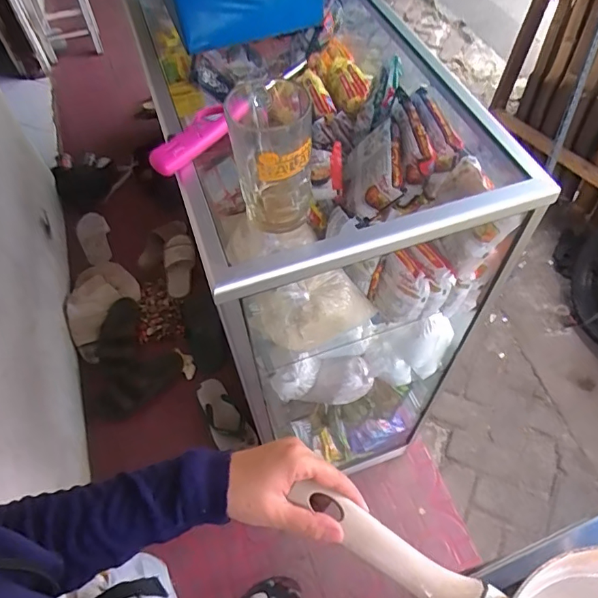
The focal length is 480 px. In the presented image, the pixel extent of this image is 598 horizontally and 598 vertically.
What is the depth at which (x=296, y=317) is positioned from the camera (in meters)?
0.579

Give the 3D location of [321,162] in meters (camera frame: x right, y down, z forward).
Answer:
(0.028, -0.174, 0.608)

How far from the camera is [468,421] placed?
4.568 ft

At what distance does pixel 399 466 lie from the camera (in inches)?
48.96

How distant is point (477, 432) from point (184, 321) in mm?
928

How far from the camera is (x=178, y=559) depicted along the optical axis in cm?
114.8

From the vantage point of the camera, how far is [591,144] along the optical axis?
5.183 ft

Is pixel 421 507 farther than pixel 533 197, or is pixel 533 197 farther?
pixel 421 507

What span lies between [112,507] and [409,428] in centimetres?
90.9

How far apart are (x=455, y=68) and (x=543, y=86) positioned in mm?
471

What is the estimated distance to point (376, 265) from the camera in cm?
61.0

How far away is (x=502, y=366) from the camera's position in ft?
4.893

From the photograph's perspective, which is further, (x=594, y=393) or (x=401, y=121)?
(x=594, y=393)

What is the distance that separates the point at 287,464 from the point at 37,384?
99.1 centimetres

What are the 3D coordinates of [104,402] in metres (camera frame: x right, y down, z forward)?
(-0.557, 0.296, 1.367)

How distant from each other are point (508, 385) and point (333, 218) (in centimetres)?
108.2

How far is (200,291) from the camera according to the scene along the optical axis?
1499 millimetres

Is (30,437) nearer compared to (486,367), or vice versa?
(30,437)

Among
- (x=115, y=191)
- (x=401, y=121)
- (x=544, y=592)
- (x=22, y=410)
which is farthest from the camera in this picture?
(x=115, y=191)

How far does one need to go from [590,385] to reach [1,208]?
5.621ft

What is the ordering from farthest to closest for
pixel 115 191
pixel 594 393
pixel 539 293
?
pixel 115 191
pixel 539 293
pixel 594 393

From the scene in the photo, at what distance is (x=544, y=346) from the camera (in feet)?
4.931

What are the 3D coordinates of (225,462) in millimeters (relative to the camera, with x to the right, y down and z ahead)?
(-59, 132, 386)
